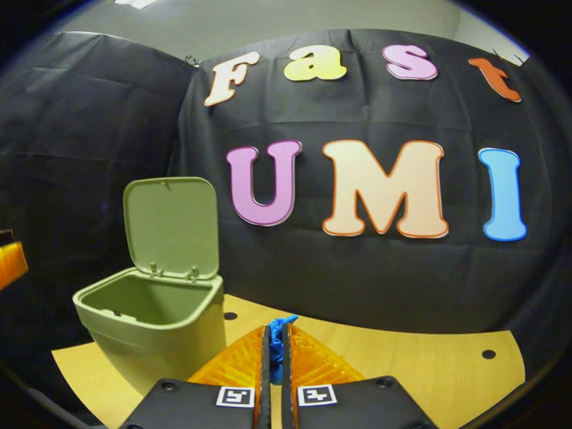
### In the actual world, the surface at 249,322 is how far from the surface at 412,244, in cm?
52.8 cm.

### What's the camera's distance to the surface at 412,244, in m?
0.516 m.

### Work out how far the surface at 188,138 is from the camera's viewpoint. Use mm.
843 mm.

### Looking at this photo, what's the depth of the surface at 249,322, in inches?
22.5 in.

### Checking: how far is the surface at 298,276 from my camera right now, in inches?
25.8 in.

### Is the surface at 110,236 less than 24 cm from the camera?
No.

